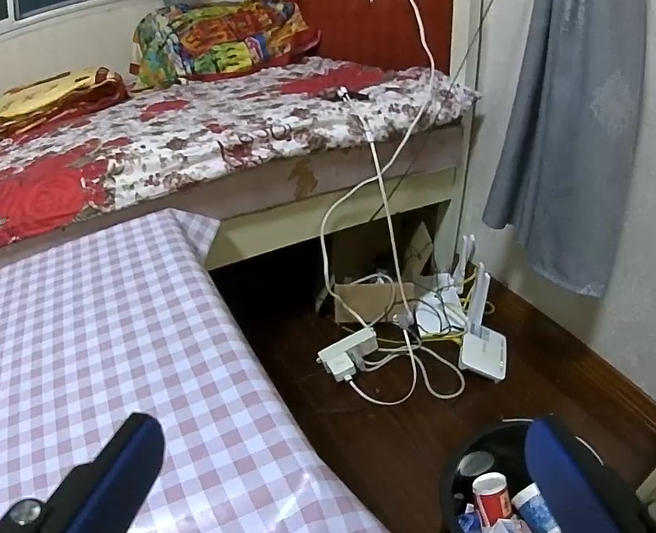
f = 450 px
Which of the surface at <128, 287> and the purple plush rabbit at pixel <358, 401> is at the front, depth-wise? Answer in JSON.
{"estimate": null}
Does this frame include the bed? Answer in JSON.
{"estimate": true}
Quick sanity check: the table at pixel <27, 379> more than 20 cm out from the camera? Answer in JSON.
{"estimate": true}
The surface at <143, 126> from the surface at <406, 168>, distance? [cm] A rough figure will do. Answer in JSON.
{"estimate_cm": 59}
